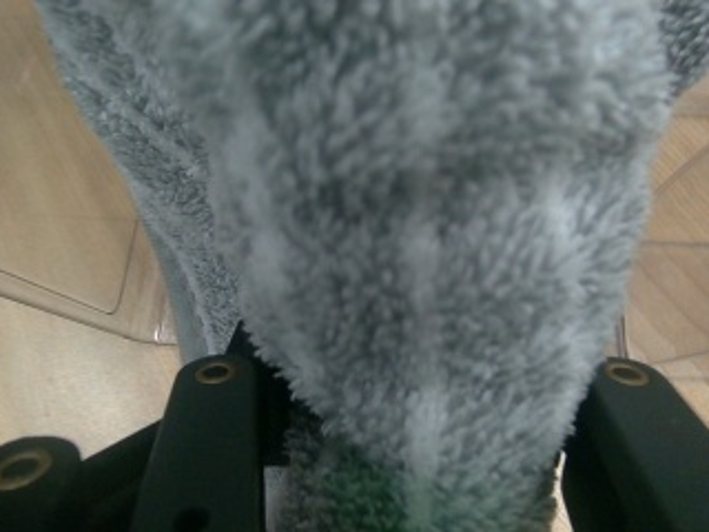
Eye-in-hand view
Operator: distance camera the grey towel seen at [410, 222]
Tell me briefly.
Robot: Roughly 60mm from the viewpoint.
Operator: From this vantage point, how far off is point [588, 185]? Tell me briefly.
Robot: Roughly 61mm from the viewpoint.
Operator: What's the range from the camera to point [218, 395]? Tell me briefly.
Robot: Roughly 68mm from the viewpoint.
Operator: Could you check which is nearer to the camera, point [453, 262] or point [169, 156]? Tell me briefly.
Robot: Point [453, 262] is closest.
